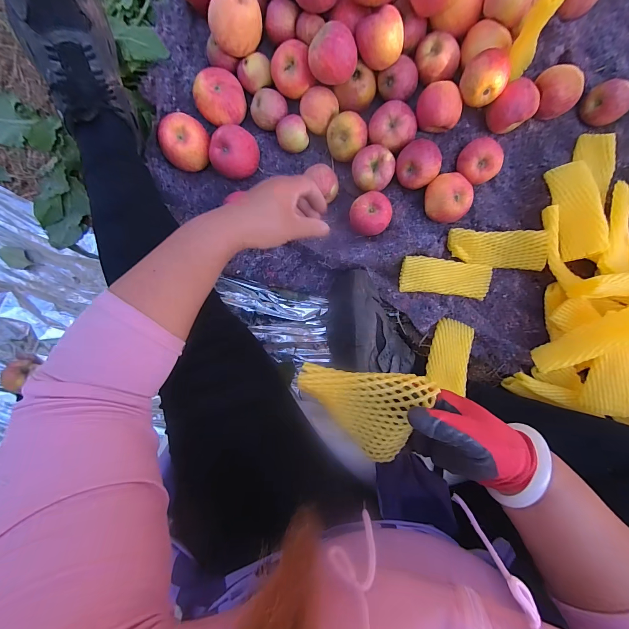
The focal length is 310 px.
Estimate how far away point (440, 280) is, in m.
0.525
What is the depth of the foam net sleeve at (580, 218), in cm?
47.1
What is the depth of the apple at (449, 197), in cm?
52.3
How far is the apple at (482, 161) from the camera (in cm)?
51.6
